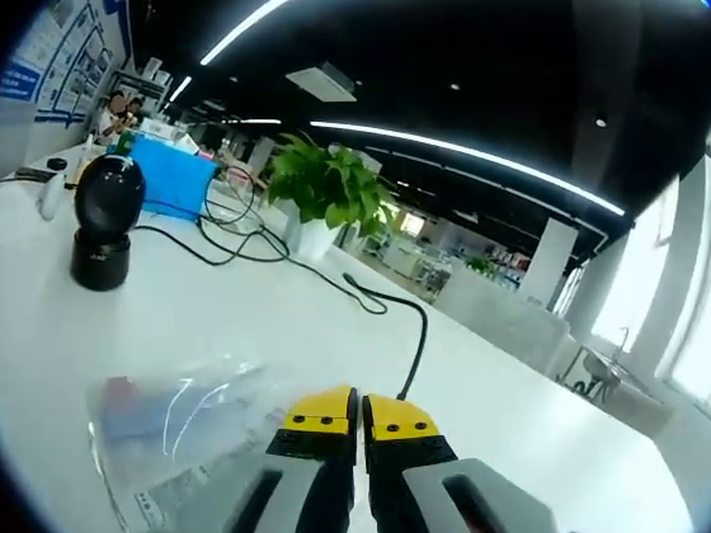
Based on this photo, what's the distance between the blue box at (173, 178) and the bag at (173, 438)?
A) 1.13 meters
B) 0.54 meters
B) 0.54 meters
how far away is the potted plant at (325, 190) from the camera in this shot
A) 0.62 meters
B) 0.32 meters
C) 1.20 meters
A) 0.62 meters
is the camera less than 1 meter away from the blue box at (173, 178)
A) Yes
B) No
A) Yes
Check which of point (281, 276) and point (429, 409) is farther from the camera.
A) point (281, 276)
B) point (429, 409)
A) point (281, 276)
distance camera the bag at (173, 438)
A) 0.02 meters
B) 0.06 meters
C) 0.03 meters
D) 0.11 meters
D) 0.11 meters
